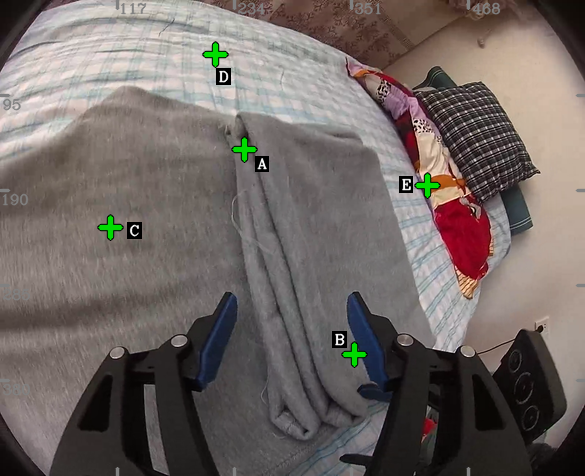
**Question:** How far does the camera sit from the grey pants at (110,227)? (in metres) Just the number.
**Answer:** 0.098

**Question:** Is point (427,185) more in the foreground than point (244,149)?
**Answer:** no

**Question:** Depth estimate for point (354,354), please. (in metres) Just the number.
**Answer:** 0.147

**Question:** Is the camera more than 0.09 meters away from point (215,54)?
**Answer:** yes

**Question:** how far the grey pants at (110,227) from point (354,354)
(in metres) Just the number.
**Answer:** 0.183

